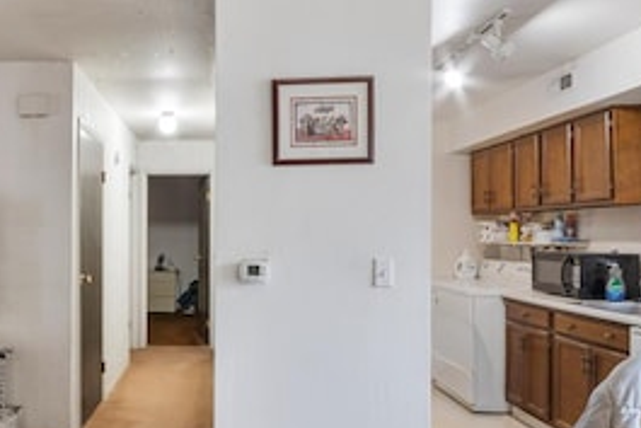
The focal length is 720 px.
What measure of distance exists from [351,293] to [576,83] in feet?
9.02

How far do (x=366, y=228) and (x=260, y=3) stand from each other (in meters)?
0.97

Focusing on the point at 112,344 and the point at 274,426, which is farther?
the point at 112,344

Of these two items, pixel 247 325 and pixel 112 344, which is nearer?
pixel 247 325

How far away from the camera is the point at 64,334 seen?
413 cm

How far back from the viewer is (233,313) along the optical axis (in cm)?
280

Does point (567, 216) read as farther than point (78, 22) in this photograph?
Yes

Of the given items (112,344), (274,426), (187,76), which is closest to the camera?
(274,426)

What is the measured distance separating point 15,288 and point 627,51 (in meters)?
3.69

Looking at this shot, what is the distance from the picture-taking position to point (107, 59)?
4.23 m

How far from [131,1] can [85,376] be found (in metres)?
2.51

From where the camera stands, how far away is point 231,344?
9.15 feet

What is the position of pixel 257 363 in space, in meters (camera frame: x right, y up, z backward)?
(-0.25, -0.60, -2.79)

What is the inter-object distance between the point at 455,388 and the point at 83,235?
3.12m

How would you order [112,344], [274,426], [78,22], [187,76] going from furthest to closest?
1. [112,344]
2. [187,76]
3. [78,22]
4. [274,426]

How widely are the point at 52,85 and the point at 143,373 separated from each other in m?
3.21

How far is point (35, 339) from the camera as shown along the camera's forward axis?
410 centimetres

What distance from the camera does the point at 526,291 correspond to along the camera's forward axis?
18.7 feet

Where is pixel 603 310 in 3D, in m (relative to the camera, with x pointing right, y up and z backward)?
(1.54, -0.58, -4.40)

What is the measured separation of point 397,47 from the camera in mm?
2982

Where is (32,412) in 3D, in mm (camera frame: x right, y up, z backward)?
(-1775, -1217, -4076)

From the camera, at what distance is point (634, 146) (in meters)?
4.92

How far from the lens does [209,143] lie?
7.83 meters
